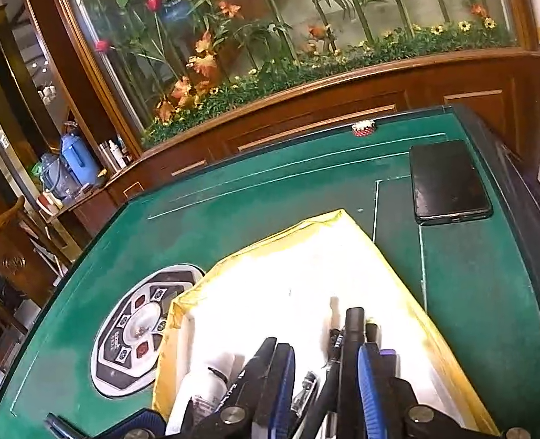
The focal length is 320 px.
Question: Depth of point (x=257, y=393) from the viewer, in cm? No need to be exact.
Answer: Around 8 cm

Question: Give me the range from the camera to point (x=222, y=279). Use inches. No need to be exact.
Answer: Around 11 in

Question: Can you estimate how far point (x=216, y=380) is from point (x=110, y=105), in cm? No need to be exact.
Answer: Around 162 cm

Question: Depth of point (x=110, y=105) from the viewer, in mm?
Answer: Around 1438 mm

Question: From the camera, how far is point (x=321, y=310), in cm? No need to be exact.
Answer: Around 22 cm

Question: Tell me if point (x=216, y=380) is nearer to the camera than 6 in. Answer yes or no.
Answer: No

